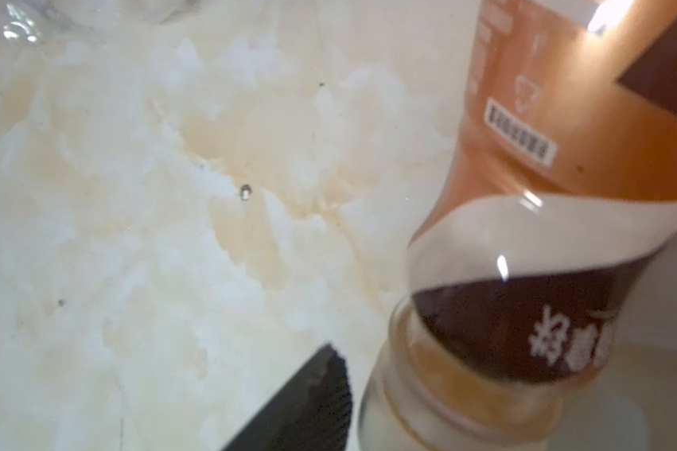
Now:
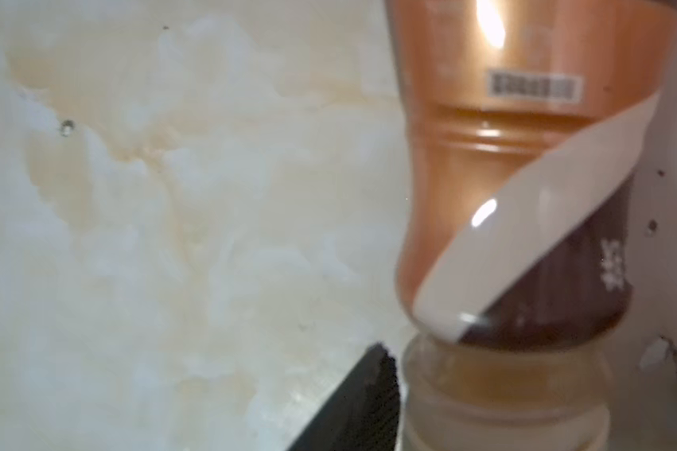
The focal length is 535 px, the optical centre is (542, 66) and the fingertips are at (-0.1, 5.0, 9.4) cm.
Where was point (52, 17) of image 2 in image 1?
[216, 88]
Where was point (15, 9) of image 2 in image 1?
[181, 86]
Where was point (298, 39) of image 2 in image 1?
[452, 77]
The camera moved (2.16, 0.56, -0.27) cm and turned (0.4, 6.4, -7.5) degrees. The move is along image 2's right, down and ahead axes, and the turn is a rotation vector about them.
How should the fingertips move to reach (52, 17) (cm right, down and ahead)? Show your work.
Same point in image 1: (216, 88)
Lens distortion: small
Corrected for the turn = (216, 88) rotated by (-0.4, -6.4, 7.5) degrees = (127, 43)
Disparity in x = 127 - 52 = 75 px
Pixels from centre = 127 - 542 = -415 px
Depth = (focal length * move right - pixels from centre * move ahead) / disparity = (535 * 2.16 - (-415) * (-0.27)) / 75 = (1155.6 - 112.05) / 75 = 1043.55 / 75 = 13.9 cm
Right of the camera = (x - centre x) * depth / focal length = (52 - 542) * 13.9 / 535 = -12.7 cm
Down from the camera = (y - centre y) * depth / focal length = (17 - 66) * 13.9 / 535 = -1.3 cm
From the fingertips = (right, down, depth) - fingertips = (-12.7, -1.3, 13.9) - (-0.1, 5.0, 9.4) = (-12.6, -6.3, 4.5) cm
Would the fingertips close on that exact spot? no
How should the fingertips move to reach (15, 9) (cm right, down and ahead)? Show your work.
Same point in image 1: (181, 86)
Lens distortion: small
Corrected for the turn = (181, 86) rotated by (-0.4, -6.4, 7.5) degrees = (87, 36)
Disparity in x = 87 - 15 = 72 px
Pixels from centre = 87 - 542 = -455 px
Depth = (focal length * move right - pixels from centre * move ahead) / disparity = (535 * 2.16 - (-455) * (-0.27)) / 72 = (1155.6 - 122.85) / 72 = 1032.75 / 72 = 14.3 cm
Right of the camera = (x - centre x) * depth / focal length = (15 - 542) * 14.3 / 535 = -14.1 cm
Down from the camera = (y - centre y) * depth / focal length = (9 - 66) * 14.3 / 535 = -1.5 cm
From the fingertips = (right, down, depth) - fingertips = (-14.1, -1.5, 14.3) - (-0.1, 5.0, 9.4) = (-14.0, -6.5, 4.9) cm
Would the fingertips close on that exact spot? no
